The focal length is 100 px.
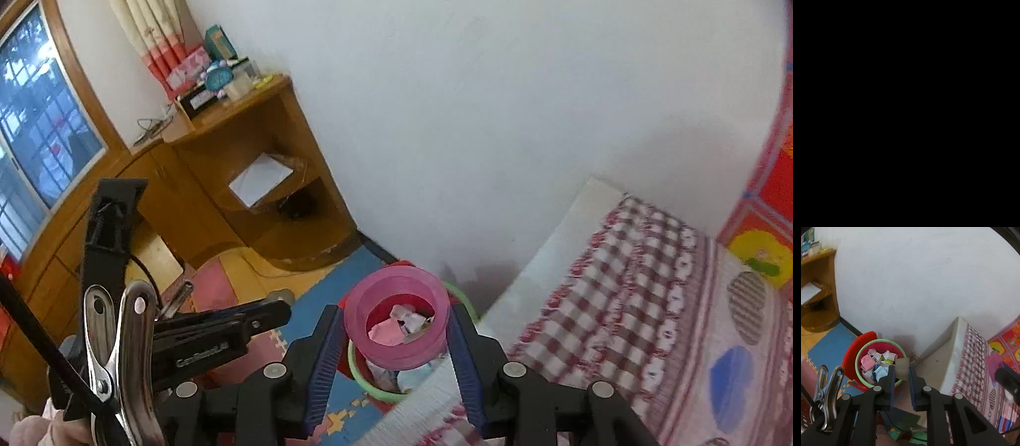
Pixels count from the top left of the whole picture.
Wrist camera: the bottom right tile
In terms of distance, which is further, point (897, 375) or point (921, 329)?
point (921, 329)

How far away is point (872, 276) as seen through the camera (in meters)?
0.436

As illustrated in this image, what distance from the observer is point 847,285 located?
1.793 ft

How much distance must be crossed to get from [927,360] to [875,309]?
1.440 feet

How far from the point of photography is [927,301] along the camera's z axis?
42.0cm

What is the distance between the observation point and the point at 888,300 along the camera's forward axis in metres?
0.508

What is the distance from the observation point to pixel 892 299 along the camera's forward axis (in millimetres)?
491

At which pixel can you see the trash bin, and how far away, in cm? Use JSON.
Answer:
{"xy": [857, 361], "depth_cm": 42.1}

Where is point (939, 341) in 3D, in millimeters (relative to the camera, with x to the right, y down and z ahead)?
(155, 26, 543)

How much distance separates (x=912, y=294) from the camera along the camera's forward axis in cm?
42.8

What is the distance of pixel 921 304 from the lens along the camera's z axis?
0.447m

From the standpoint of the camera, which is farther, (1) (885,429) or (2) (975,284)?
(1) (885,429)

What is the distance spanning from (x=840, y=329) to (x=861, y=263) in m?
0.792

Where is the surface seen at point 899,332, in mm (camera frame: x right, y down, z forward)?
(-68, -23, 641)

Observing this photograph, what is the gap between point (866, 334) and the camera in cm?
49.7

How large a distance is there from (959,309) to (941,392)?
0.322 metres

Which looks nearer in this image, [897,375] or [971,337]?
[897,375]

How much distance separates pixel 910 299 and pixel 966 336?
0.945 ft
